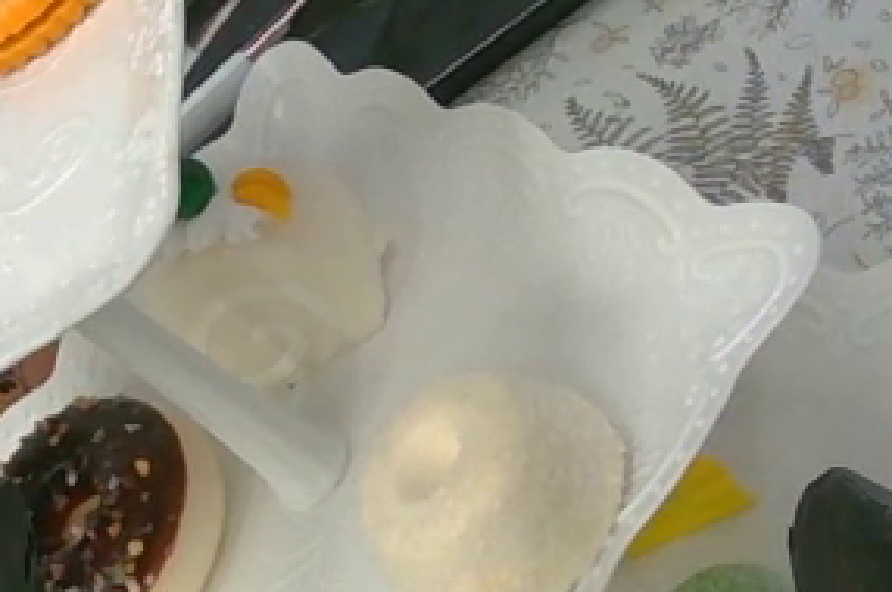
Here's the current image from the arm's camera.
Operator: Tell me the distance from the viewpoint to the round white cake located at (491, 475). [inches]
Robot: The depth is 10.1 in.
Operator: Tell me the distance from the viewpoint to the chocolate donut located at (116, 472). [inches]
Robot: The depth is 12.9 in.
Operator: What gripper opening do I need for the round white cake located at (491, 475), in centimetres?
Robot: I'd estimate 5.3 cm.
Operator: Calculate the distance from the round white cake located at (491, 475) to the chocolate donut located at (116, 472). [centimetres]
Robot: About 11.2 cm, straight-line.
